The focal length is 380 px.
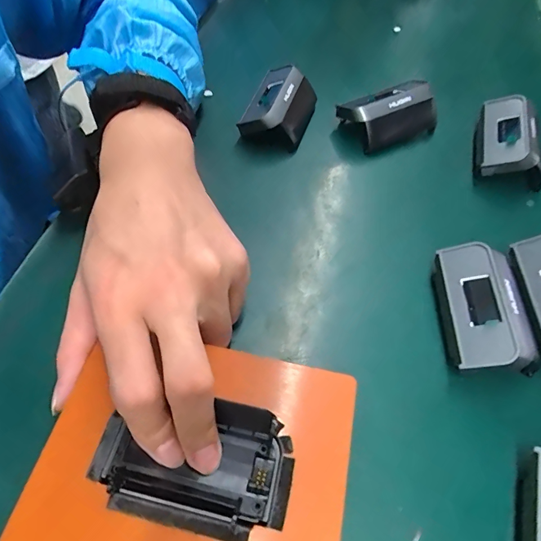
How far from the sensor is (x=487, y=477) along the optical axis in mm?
183

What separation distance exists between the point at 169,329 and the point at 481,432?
166 millimetres

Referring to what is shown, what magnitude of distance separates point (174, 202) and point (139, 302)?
61mm

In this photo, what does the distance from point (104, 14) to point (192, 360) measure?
253 millimetres

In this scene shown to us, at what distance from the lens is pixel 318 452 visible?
0.168 metres

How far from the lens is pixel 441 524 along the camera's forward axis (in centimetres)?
17.9

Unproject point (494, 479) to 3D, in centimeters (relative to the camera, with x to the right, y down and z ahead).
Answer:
(10.9, 10.2, 18.2)

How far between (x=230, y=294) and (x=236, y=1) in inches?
19.67

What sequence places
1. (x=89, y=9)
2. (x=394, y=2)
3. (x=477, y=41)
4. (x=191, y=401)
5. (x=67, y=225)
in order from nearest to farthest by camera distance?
(x=191, y=401)
(x=67, y=225)
(x=89, y=9)
(x=477, y=41)
(x=394, y=2)

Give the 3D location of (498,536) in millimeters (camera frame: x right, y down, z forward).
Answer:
(105, 123, 171)

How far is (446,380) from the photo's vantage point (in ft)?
0.684

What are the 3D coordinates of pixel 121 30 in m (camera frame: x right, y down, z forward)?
(-0.101, -0.162, 0.260)

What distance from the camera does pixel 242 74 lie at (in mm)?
572

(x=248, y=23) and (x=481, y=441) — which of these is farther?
(x=248, y=23)

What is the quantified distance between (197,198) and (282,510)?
0.159m

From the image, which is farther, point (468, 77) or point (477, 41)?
point (468, 77)

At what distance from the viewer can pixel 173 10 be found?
296 mm

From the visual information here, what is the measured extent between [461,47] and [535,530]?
51.2 cm

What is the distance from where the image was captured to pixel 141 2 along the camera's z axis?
0.274 m

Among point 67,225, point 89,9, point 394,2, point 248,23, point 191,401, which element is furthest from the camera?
point 248,23

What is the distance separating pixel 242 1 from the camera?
1.714 feet

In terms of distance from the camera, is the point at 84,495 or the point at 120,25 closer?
the point at 84,495

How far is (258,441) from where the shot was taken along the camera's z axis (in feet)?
0.571
